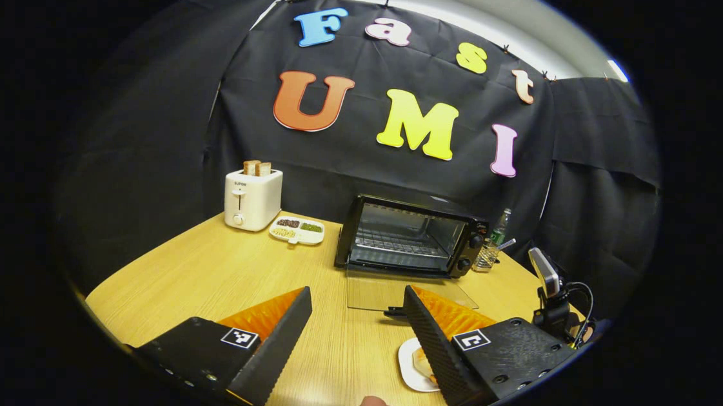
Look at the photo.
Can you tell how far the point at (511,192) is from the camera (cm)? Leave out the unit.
82.0
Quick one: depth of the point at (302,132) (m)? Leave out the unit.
0.697
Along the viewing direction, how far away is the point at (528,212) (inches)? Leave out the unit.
33.3
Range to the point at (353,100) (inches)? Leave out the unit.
28.2
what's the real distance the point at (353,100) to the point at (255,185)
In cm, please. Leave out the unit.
54.0
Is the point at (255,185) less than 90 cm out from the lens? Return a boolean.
True
